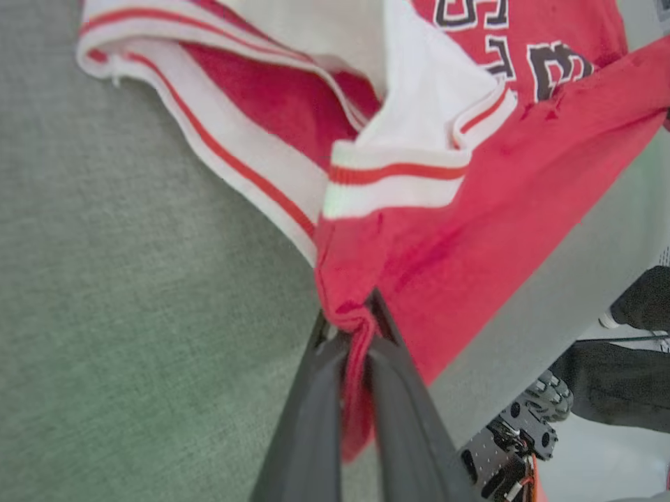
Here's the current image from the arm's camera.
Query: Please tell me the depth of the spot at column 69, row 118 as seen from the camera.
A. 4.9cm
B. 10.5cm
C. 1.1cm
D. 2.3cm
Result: B
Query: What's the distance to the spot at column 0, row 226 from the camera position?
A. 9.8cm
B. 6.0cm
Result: A
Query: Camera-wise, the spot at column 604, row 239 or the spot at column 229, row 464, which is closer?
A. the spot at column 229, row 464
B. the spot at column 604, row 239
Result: A
